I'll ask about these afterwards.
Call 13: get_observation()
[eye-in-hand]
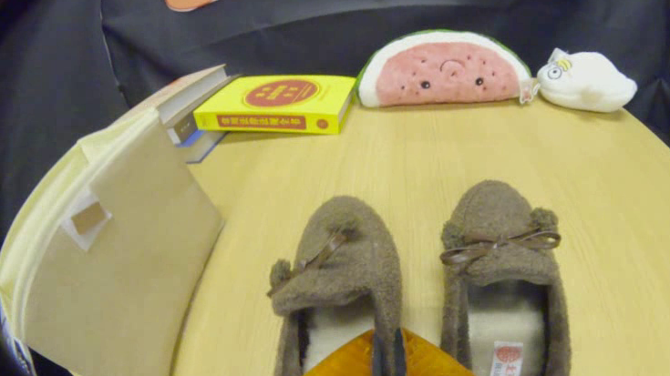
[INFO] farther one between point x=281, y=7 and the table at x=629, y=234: Point x=281, y=7
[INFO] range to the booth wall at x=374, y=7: 601 mm
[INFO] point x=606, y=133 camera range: 319 mm
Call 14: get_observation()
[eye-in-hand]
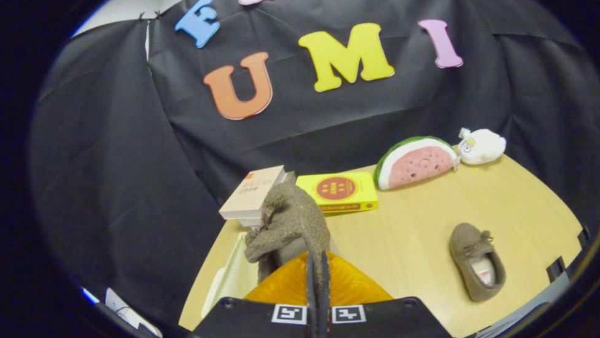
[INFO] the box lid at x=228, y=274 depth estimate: 289 mm
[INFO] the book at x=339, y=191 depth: 582 mm
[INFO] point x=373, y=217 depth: 509 mm
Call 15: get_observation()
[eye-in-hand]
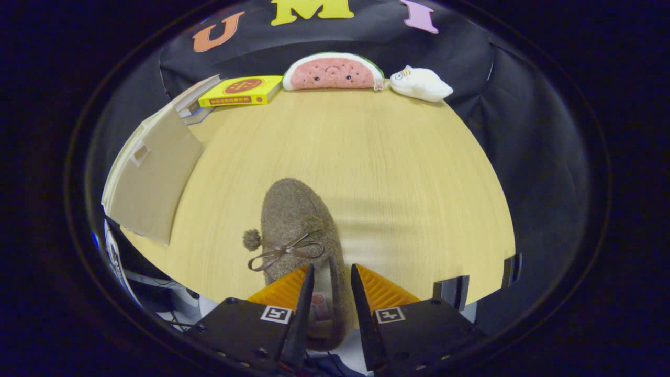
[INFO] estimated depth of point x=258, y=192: 225 mm
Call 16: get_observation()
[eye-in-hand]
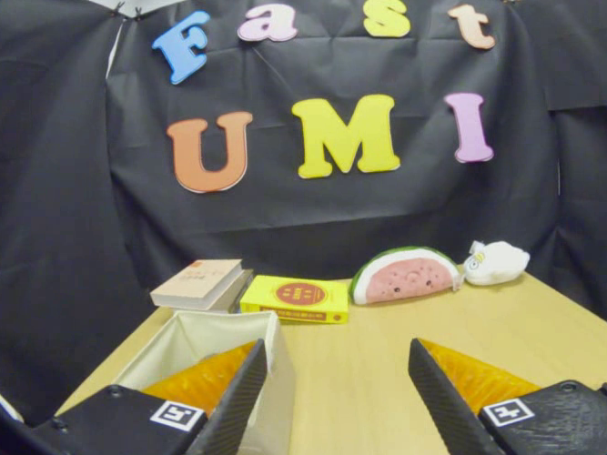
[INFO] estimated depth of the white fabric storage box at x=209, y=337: 456 mm
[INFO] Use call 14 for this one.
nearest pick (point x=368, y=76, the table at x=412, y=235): The table at x=412, y=235
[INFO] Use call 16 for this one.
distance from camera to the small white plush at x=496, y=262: 667 mm
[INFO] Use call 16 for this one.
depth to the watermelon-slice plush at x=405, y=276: 702 mm
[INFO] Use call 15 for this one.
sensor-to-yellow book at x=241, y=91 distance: 342 mm
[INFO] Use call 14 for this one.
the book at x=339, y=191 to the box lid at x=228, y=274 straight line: 409 mm
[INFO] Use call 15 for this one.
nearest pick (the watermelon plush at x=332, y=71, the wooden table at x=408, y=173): The wooden table
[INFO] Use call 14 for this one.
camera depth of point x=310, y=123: 842 mm
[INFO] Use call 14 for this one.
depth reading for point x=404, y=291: 266 mm
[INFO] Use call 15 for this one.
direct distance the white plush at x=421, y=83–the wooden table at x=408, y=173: 352 mm
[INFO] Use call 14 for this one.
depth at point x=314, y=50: 686 mm
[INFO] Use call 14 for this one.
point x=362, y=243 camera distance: 435 mm
